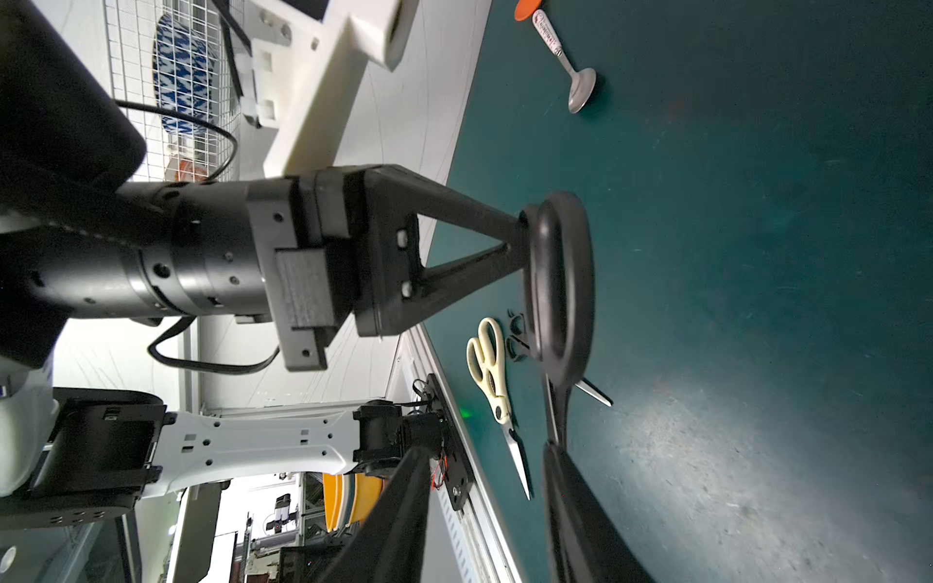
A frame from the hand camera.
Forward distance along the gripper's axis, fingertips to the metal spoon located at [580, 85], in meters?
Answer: 0.317 meters
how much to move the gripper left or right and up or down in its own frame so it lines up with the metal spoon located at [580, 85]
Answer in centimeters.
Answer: right by 10.6 centimeters, up by 10.9 centimeters
